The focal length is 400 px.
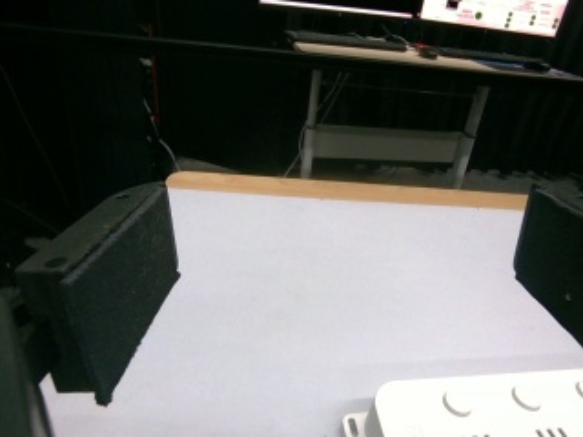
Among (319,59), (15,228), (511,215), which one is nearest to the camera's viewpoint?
(511,215)

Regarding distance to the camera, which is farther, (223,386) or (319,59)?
(319,59)

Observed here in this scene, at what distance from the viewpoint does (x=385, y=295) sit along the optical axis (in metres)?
0.33

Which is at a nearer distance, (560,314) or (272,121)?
(560,314)

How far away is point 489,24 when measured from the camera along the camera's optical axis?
1.57 m

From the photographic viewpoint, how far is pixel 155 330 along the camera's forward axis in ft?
0.90

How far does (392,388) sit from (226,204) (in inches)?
11.57

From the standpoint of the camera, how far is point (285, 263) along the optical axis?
14.13 inches

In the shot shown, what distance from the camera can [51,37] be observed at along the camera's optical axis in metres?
1.02

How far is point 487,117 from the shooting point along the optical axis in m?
2.36

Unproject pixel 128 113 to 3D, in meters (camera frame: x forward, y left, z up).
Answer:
(1.396, 0.562, 0.363)

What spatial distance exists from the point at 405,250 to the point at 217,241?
0.615ft

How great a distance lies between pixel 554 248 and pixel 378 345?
211mm

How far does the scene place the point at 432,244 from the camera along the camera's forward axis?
0.41 meters

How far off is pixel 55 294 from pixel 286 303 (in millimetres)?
255

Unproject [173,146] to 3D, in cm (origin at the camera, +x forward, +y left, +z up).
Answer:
(204.2, 59.3, 36.6)

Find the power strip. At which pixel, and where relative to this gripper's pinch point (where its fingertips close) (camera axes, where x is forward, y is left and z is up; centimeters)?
[521,410], offset (8.9, -10.5, -9.6)

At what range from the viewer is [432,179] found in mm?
2301
